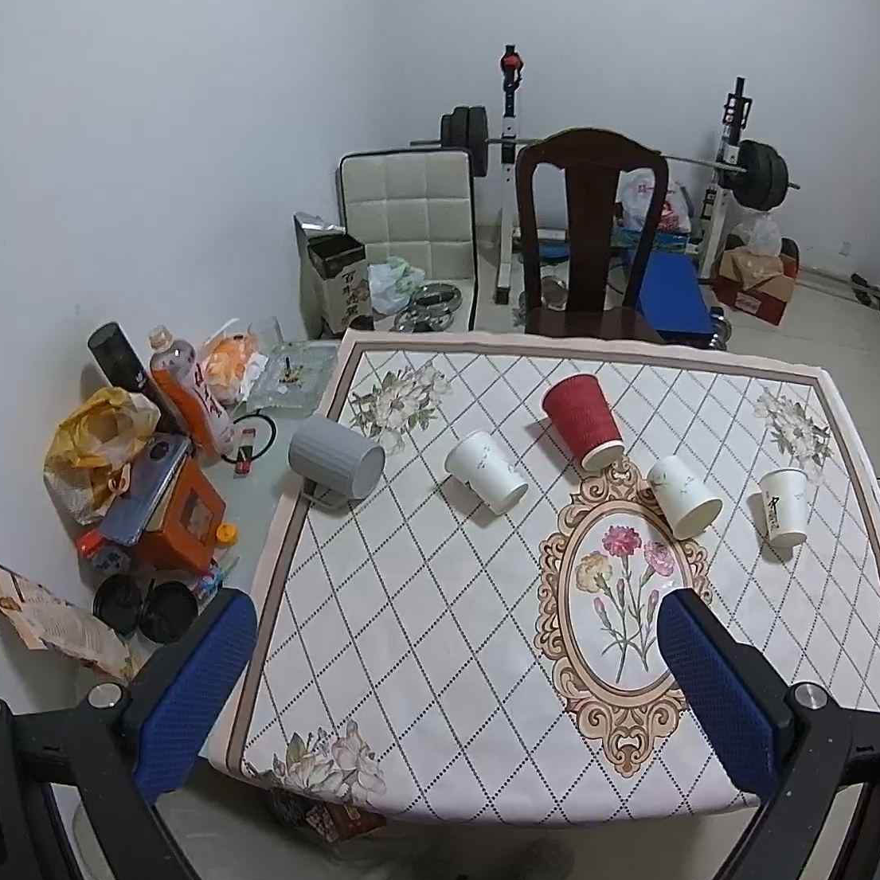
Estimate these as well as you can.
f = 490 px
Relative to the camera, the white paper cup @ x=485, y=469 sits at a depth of 59 centimeters.
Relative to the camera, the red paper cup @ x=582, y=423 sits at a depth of 61 centimeters.
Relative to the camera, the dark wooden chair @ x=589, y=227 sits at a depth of 123 centimeters.
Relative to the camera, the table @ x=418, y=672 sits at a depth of 49 centimeters.
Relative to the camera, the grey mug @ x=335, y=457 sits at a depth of 59 centimeters.
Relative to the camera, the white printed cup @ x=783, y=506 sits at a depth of 53 centimeters.
